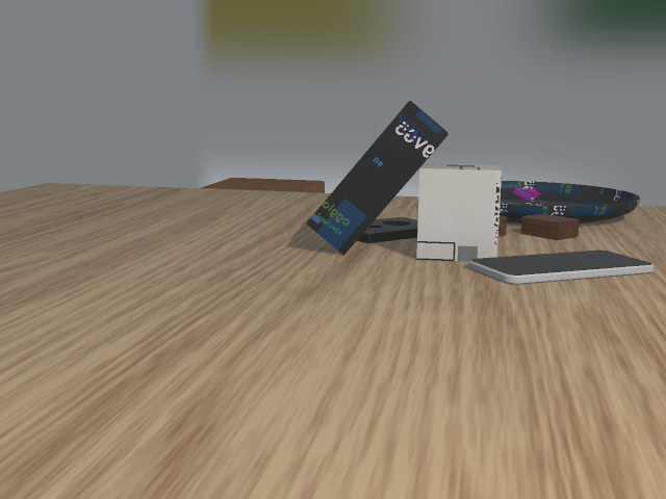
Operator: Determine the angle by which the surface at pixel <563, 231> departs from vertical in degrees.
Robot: about 0°
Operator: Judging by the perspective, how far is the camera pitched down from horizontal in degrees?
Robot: about 11°
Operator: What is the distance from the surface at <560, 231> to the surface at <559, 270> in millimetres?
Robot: about 208 mm
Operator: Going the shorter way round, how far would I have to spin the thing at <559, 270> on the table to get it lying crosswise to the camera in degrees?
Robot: about 22°
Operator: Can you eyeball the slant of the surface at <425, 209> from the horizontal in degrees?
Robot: about 90°
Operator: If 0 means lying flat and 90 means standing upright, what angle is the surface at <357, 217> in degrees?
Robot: about 90°
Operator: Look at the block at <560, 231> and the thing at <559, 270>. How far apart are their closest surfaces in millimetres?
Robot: about 96 mm
